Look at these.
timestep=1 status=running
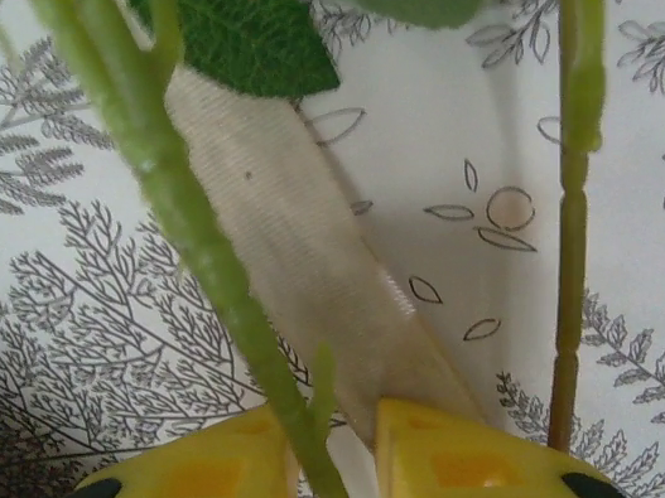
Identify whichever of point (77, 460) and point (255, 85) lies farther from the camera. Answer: point (77, 460)
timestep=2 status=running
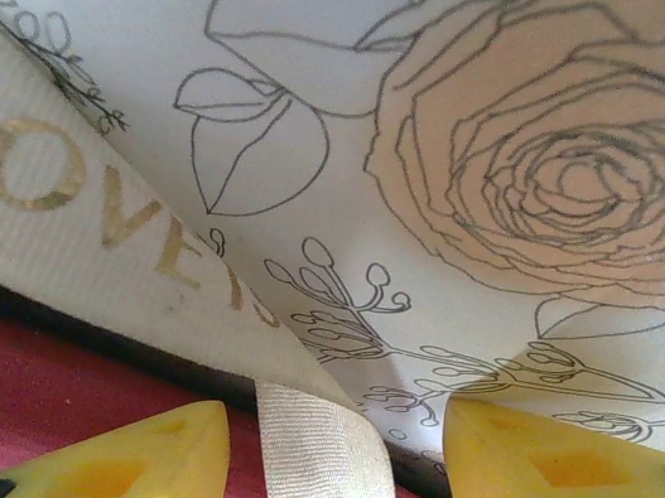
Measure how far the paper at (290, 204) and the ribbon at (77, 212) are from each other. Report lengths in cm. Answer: 2.3
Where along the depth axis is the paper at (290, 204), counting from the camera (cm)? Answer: 5.9
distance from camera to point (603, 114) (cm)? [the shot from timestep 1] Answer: 7.3
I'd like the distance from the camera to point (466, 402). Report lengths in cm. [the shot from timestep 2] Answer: 8.5
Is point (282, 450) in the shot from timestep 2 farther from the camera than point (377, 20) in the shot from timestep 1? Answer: yes
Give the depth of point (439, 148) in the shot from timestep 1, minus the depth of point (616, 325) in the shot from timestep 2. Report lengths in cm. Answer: 2.1
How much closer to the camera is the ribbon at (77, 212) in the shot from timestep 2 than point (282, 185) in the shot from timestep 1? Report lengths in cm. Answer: 2.9
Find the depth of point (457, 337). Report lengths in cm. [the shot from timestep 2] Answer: 7.1
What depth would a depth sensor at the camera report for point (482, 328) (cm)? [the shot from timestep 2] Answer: 6.7
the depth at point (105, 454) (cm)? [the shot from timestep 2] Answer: 7.1
